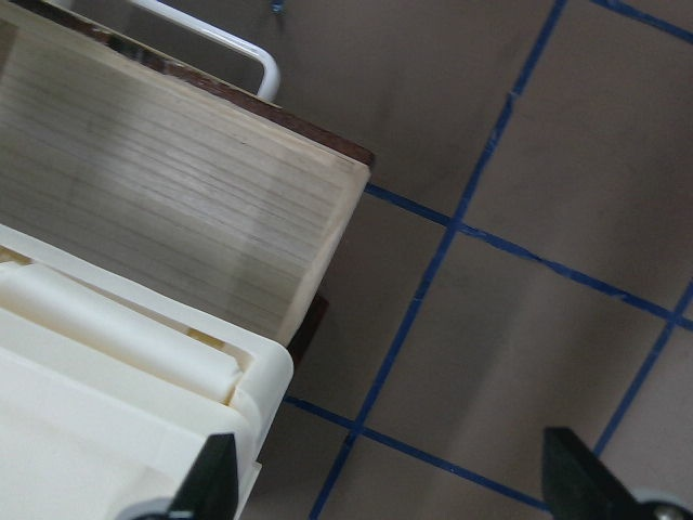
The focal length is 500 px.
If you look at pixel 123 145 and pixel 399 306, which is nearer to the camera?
pixel 123 145

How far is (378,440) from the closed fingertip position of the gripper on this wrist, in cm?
40.2

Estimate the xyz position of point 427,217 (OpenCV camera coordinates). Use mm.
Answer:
(74, -39, 498)

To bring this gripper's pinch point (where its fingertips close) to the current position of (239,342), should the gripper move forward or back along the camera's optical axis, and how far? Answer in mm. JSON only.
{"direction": "forward", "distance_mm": 126}

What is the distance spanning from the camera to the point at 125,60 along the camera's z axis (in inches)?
12.75

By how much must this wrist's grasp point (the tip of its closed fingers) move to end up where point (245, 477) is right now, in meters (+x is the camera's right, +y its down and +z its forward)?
(-0.065, 0.052, 0.095)

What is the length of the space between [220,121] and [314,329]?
21.5cm

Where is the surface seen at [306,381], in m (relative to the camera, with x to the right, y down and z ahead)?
(-0.049, 0.133, 0.533)

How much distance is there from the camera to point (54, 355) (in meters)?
0.228

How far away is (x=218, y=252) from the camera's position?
0.387 meters

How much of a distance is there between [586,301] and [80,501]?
1.484ft

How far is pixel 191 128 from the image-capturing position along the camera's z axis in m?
0.376

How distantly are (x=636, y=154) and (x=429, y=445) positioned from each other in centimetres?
35.8

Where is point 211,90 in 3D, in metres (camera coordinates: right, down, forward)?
(-0.087, -0.103, 0.309)

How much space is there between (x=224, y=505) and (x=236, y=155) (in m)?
0.288

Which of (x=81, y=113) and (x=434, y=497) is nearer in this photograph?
(x=81, y=113)

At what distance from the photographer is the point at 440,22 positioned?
469 mm

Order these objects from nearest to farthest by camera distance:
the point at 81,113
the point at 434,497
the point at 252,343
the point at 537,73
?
1. the point at 252,343
2. the point at 81,113
3. the point at 537,73
4. the point at 434,497

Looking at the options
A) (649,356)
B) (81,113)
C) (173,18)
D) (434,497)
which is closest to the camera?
(173,18)

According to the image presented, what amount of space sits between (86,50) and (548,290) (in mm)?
444

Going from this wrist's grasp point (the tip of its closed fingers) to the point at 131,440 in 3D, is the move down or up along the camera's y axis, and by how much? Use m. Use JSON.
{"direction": "down", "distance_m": 0.020}

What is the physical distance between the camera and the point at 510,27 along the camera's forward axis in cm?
46.5

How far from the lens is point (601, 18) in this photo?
458 millimetres

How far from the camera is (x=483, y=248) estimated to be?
0.498 m

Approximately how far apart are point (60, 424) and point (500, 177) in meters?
0.410

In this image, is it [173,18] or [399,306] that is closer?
[173,18]

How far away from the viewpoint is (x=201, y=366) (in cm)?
25.6
